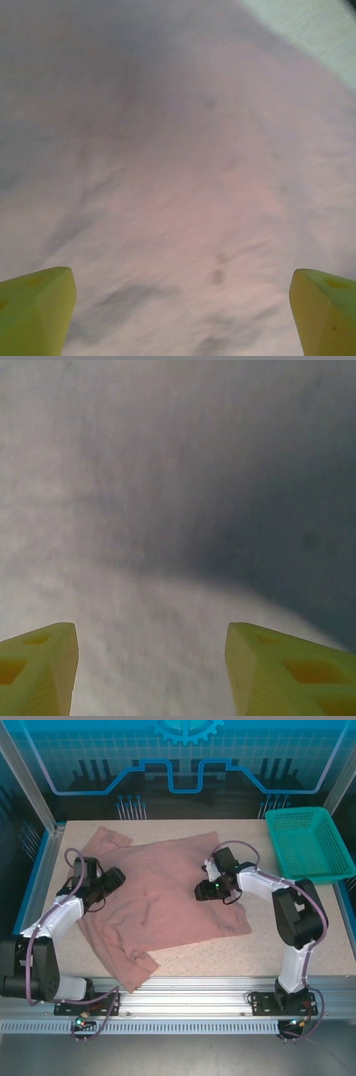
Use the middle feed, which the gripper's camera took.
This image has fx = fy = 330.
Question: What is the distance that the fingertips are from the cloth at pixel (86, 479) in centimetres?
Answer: 7.2

